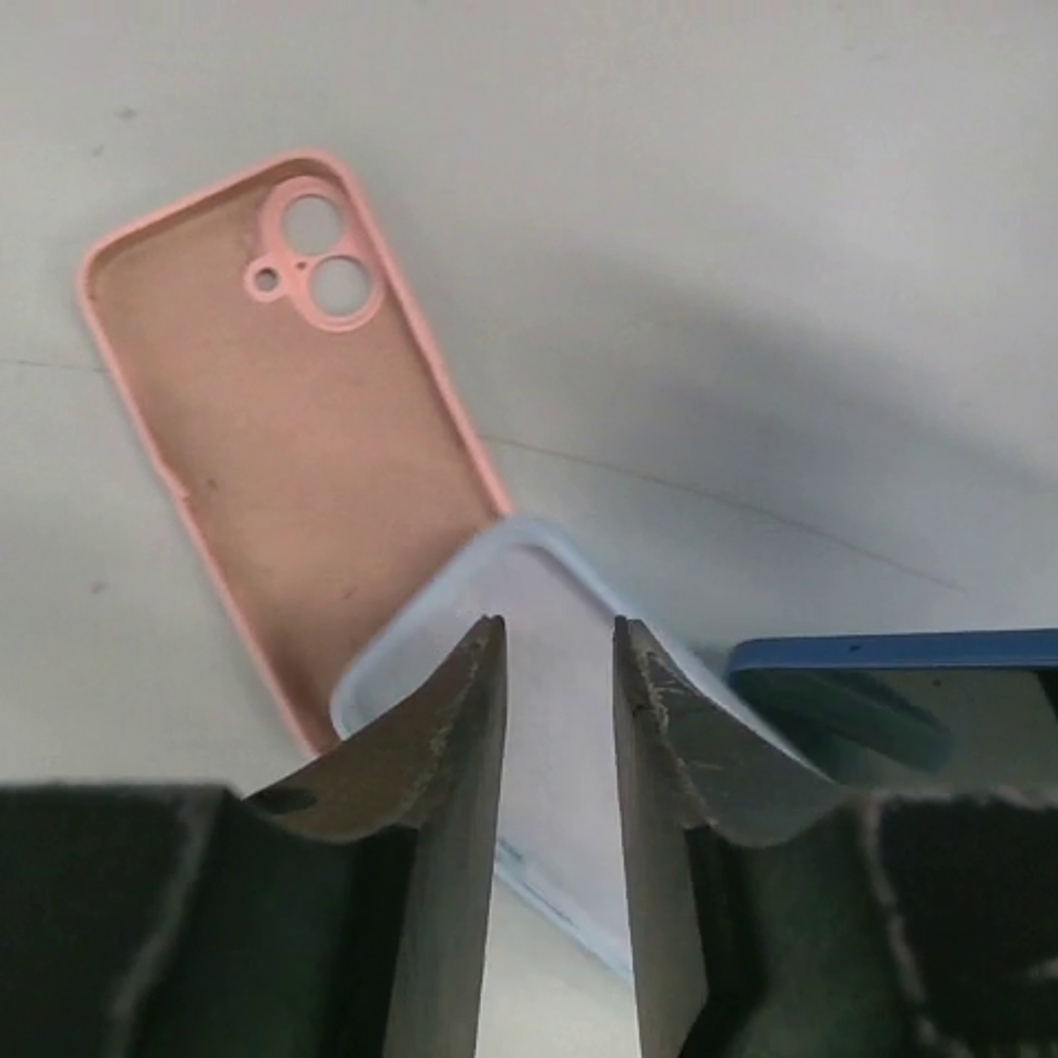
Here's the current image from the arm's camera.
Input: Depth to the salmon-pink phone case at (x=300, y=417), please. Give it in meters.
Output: Roughly 0.222 m from the viewpoint.
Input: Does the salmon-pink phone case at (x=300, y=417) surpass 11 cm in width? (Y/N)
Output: N
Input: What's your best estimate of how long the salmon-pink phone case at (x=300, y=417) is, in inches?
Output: Estimated 4.6 in.
